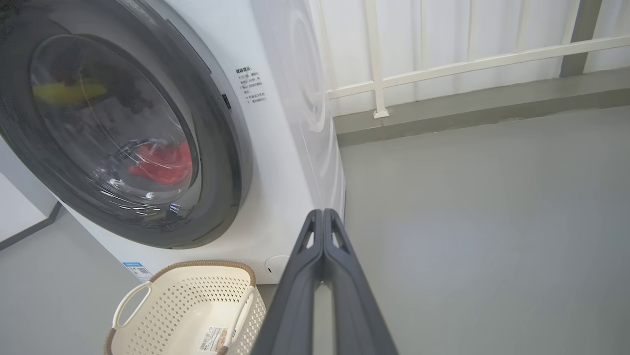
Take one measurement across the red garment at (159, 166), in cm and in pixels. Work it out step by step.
Real span ~ 7.9 cm
Edges: (158, 147), (160, 183)
Span in pixels = sqrt((160 - 158)**2 + (183 - 147)**2) = 36 px
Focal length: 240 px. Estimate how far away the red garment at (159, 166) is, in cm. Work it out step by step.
Distance from the camera = focal length * real span / span in pixels = 240 * 7.9 / 36 = 52.7 cm
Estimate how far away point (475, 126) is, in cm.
96.2
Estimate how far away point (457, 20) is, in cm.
88.6
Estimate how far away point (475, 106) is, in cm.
96.5
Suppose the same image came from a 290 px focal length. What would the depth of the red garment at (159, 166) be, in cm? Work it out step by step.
Distance from the camera = focal length * real span / span in pixels = 290 * 7.9 / 36 = 63.6 cm
